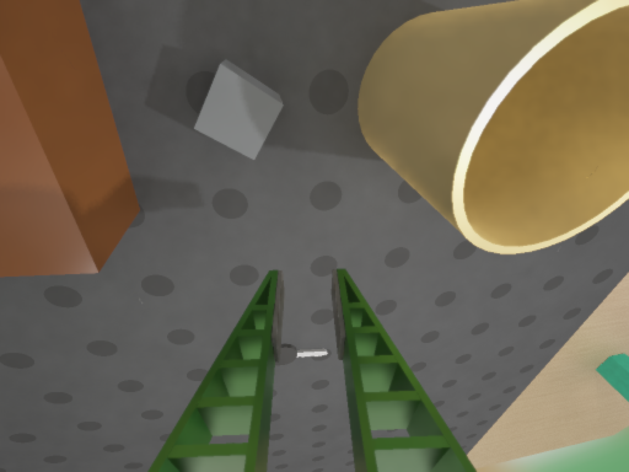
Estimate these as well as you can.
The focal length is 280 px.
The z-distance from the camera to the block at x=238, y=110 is 11.0 cm.
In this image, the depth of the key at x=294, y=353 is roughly 25.0 cm.
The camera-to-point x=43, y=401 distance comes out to 23.3 cm.
